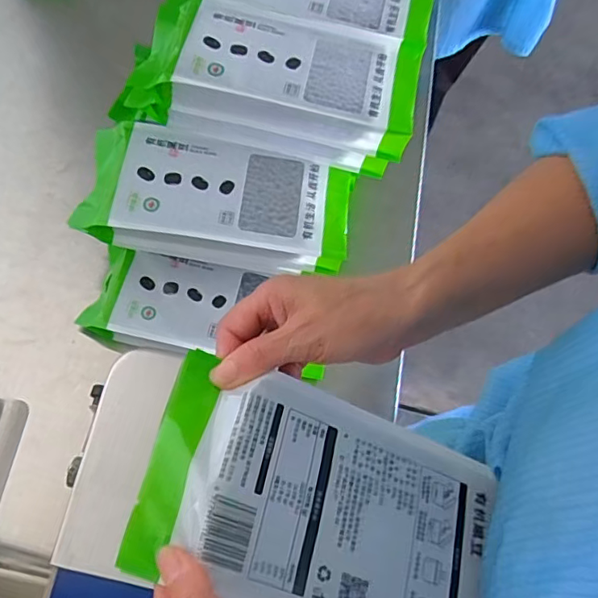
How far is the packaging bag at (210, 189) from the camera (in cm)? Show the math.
Endpoints: (94, 176), (346, 235)
True size ≈ 25.9 cm
Apparent size = sqrt((346 - 94)^2 + (235 - 176)^2) = 259 px
Focal length ≈ 540 px
Depth = focal length * true size / apparent size = 540 * 25.9 / 259 = 54.0 cm
